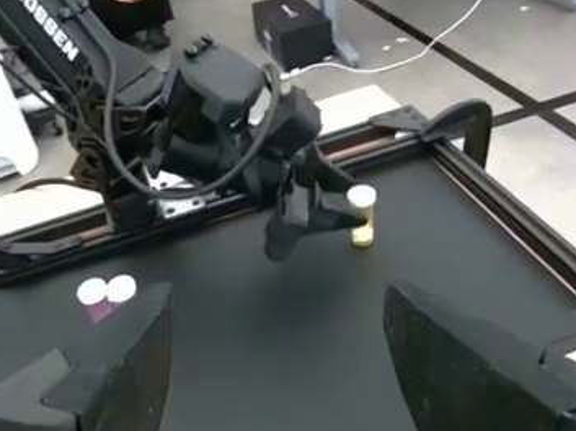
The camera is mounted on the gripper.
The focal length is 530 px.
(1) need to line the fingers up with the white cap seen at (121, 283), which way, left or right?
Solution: Left
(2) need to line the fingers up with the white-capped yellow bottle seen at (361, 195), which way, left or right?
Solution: Right
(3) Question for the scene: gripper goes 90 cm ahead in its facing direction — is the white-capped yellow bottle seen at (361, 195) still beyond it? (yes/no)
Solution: No
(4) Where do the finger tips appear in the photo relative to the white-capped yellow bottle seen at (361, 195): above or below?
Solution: Below
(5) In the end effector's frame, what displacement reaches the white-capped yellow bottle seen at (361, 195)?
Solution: 0.122 m to the right; 0.114 m down; 0.404 m forward
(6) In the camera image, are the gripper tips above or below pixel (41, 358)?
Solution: Above
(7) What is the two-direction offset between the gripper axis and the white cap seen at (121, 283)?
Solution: 0.108 m to the left; 0.174 m down
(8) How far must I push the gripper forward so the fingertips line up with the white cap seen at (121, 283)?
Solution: 0.331 m
